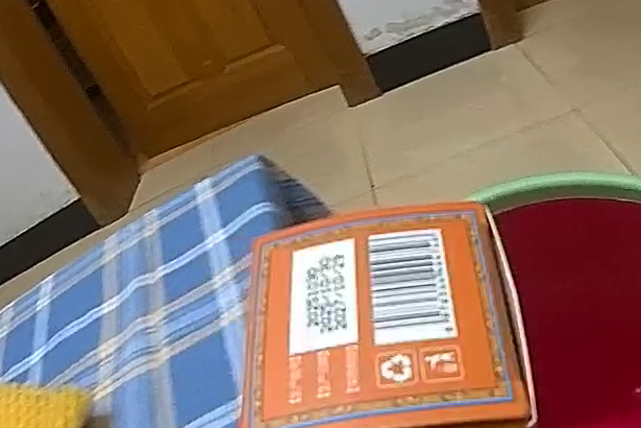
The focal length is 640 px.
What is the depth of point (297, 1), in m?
1.771
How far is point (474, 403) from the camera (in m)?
0.087
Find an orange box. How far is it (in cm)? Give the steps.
Pixel: (389, 415)
Edge pixels: (245, 388), (527, 360)
Size in pixels = √((527 − 245)² + (388 − 360)²) = 283 px
Actual size ≈ 4.2 cm
Distance = focal length × actual size / size in pixels = 640 × 4.2 / 283 = 9.5 cm
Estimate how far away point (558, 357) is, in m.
0.415
